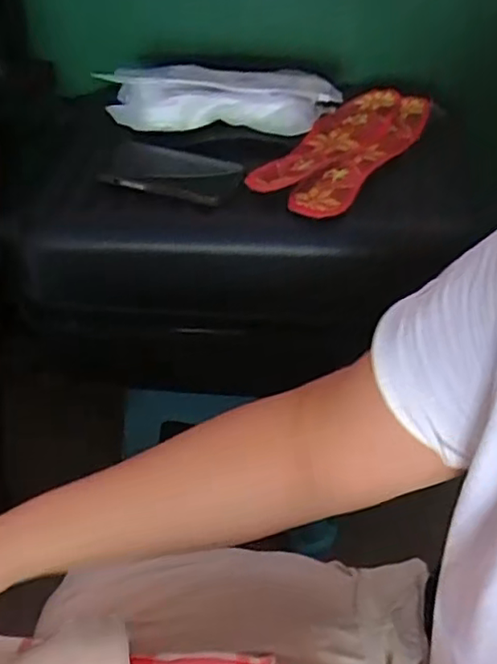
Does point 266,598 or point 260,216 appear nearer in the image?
point 266,598

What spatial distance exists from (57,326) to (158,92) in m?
0.275

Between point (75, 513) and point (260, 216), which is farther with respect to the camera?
point (260, 216)

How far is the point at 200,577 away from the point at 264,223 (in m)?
0.325

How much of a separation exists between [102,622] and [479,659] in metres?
0.244

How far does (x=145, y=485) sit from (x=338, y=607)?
0.208 m

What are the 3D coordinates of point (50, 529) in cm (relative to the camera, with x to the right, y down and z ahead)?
(-12.1, 12.1, 37.5)

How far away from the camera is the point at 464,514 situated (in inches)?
12.76

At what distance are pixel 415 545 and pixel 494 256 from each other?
366 millimetres

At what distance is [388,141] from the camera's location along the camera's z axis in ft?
2.263

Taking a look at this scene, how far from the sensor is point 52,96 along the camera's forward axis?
2.932ft

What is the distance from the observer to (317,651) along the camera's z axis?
1.499 ft

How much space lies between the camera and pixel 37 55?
2.675 feet

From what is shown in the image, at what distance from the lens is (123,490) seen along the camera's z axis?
401 millimetres

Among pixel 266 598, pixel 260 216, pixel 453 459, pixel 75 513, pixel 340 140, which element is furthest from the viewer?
pixel 340 140

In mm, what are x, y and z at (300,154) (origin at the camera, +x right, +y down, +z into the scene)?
(54, -185, 680)

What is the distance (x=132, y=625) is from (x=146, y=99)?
0.530m

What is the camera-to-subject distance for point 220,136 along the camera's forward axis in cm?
69.5

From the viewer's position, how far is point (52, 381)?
0.694 meters

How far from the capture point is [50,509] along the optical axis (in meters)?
0.380

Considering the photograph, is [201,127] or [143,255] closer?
[143,255]

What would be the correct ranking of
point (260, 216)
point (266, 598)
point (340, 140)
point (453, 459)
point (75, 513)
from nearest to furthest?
point (453, 459) → point (75, 513) → point (266, 598) → point (260, 216) → point (340, 140)

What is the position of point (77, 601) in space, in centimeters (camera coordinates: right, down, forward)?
(-13.2, 20.7, 46.9)
